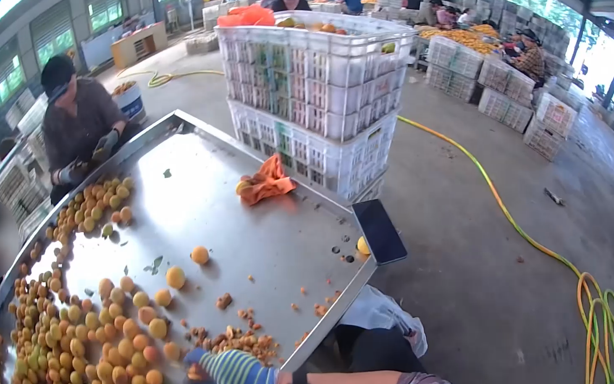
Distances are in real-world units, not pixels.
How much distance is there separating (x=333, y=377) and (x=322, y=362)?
46.3 centimetres

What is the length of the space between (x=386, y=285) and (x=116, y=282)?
35.75 inches

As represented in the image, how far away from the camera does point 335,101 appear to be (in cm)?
54.1

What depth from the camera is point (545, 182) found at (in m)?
1.08

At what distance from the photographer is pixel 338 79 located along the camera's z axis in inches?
19.75

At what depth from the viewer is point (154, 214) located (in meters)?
0.65

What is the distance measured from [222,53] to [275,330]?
2.465 ft

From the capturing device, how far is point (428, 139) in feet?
4.80

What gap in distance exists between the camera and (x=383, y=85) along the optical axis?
599 mm

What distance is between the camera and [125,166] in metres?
0.80

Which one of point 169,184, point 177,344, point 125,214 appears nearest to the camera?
point 177,344

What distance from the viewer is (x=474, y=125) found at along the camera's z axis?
155.9 cm

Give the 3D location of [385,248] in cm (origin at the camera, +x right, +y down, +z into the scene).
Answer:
(15.9, 11.4, 50.1)

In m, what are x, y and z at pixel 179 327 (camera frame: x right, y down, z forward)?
(-0.276, 0.274, 0.443)

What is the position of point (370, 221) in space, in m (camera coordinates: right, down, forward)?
(0.137, 0.064, 0.545)

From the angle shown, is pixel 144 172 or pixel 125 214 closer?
pixel 125 214

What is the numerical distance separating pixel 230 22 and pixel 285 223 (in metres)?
0.60

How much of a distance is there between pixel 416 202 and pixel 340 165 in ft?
2.14

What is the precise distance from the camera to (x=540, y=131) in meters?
1.21

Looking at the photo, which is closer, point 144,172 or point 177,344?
point 177,344

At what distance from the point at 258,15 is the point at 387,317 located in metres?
1.00

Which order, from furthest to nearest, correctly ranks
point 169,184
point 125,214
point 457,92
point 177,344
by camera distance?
1. point 457,92
2. point 169,184
3. point 125,214
4. point 177,344

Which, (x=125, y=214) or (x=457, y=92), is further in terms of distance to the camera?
(x=457, y=92)
